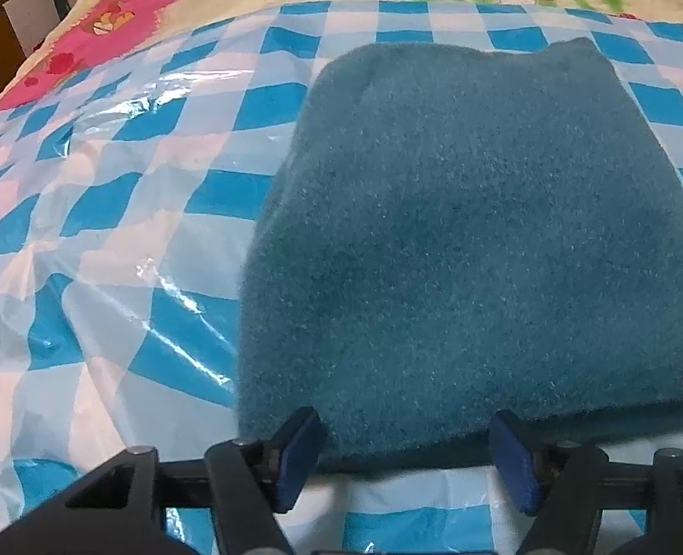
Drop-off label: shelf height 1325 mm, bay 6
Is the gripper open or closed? The gripper is open.
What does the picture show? A folded teal fleece cloth lies on a shiny blue and white checkered sheet, with two dark gripper fingers in front of it.
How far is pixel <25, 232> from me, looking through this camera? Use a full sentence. The distance between the camera and pixel <25, 232> comes out to 0.307 m.
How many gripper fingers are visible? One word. Two
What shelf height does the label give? 1325 mm
